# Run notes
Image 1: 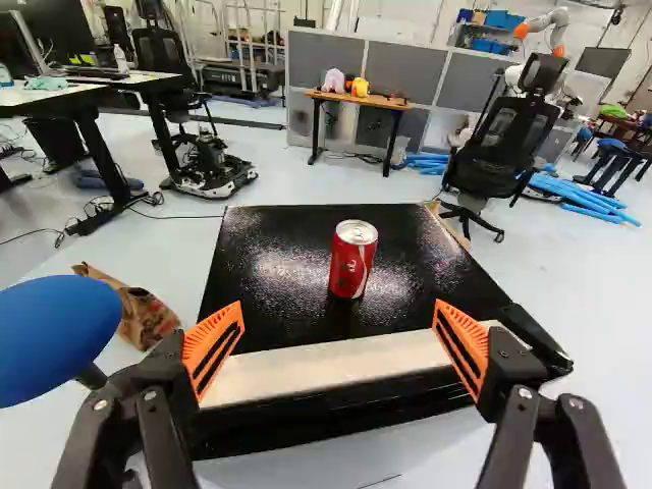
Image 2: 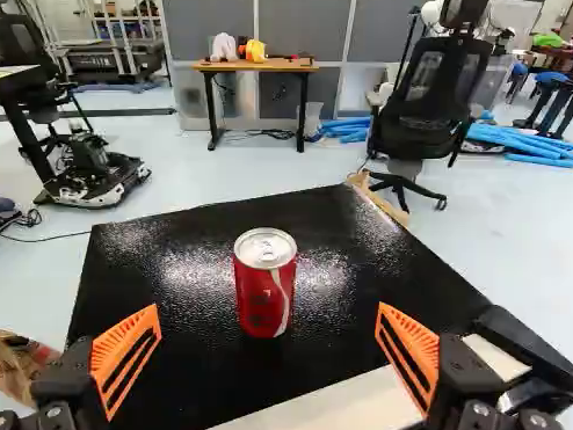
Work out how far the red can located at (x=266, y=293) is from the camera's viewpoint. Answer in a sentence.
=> The red can located at (x=266, y=293) appears at a camera distance of 230 millimetres.
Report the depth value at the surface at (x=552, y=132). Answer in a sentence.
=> The surface at (x=552, y=132) lies at roughly 3105 millimetres from the camera.
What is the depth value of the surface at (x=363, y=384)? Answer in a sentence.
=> Looking through the camera, the surface at (x=363, y=384) is about 241 millimetres away.
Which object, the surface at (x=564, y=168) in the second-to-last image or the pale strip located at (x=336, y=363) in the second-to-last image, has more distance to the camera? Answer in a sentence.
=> Comparing the surface at (x=564, y=168) in the second-to-last image with the pale strip located at (x=336, y=363) in the second-to-last image, the object at greater depth is the surface at (x=564, y=168) in the second-to-last image.
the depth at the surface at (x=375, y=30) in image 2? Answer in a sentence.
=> Relative to the camera, the surface at (x=375, y=30) in image 2 sits at a depth of 2761 millimetres.
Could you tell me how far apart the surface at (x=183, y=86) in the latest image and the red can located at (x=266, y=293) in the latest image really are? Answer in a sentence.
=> A string stretched from the surface at (x=183, y=86) in the latest image to the red can located at (x=266, y=293) in the latest image would measure 3253 millimetres.
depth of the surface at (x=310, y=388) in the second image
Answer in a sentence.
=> The camera sees the surface at (x=310, y=388) in the second image at a depth of 235 millimetres.
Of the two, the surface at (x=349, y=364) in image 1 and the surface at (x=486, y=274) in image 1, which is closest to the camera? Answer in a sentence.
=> Looking at the surface at (x=349, y=364) in image 1 and the surface at (x=486, y=274) in image 1, the camera sits closer to the surface at (x=349, y=364) in image 1.
